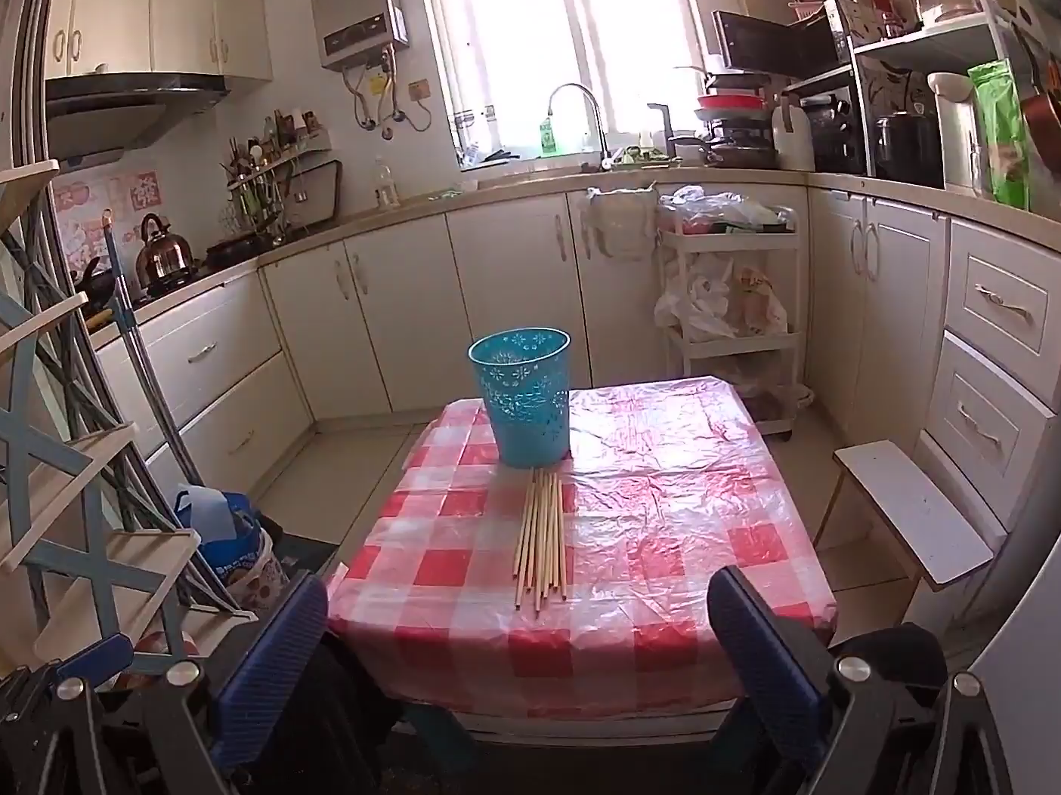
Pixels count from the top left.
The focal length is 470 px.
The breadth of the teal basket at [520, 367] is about 10.8 cm.
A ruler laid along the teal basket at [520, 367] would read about 19.3 cm.
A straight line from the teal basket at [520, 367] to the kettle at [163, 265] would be 155.7 cm long.
